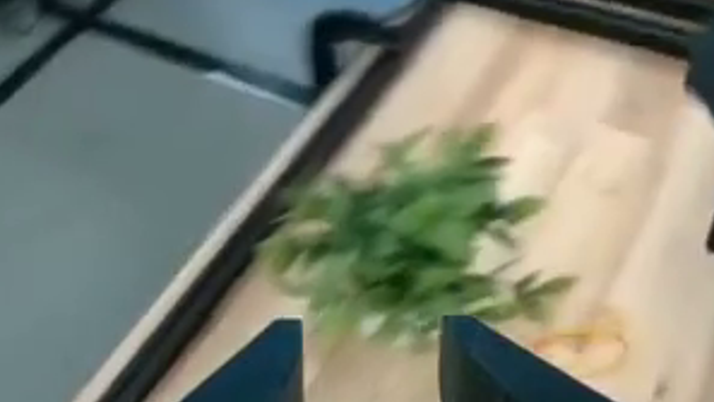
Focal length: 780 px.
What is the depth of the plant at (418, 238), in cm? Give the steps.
Real span ~ 16.6 cm
Opposite edges: (270, 269), (531, 216)
Span in pixels = sqrt((531 - 270)**2 + (269 - 216)**2) = 266 px
Distance = focal length * real span / span in pixels = 780 * 16.6 / 266 = 48.7 cm
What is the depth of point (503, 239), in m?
0.481
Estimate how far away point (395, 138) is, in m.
0.678
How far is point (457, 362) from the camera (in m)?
0.096
